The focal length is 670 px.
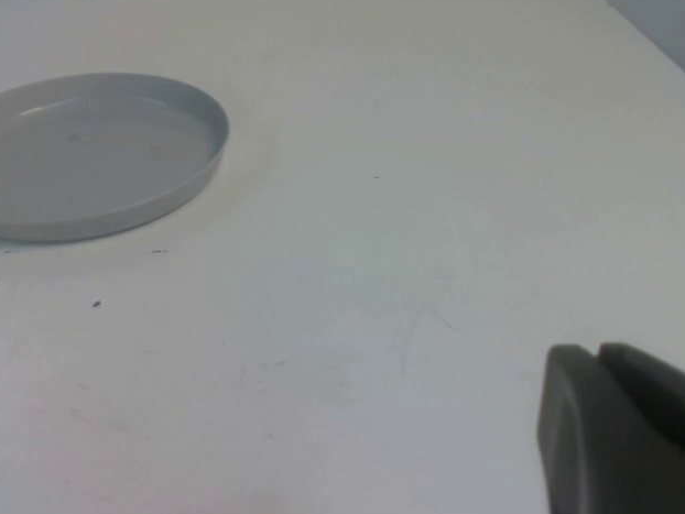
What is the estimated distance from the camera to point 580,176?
445mm

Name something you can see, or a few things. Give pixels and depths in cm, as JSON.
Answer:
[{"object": "grey plate", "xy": [98, 153], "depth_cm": 44.8}]

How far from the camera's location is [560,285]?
14.31 inches

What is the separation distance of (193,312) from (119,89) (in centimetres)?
23.8

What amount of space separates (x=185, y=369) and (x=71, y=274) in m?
0.096

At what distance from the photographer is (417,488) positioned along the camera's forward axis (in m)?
0.269

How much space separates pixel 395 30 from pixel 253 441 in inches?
17.83

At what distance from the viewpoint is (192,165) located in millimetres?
439

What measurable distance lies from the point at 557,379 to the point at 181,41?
1.823 ft

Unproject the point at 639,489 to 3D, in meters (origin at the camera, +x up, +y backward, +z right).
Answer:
(-0.026, -0.075, 0.033)

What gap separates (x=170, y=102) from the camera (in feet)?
1.620

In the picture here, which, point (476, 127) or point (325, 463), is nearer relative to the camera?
point (325, 463)

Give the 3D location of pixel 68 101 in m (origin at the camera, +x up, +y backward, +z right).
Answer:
(0.113, -0.495, -0.200)

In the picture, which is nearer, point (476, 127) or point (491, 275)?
point (491, 275)

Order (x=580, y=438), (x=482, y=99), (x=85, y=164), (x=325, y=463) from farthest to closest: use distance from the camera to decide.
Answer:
(x=482, y=99) > (x=85, y=164) > (x=325, y=463) > (x=580, y=438)

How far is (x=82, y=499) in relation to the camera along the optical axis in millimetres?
261

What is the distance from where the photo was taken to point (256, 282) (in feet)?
1.176

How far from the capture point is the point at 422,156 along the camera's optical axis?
459 millimetres
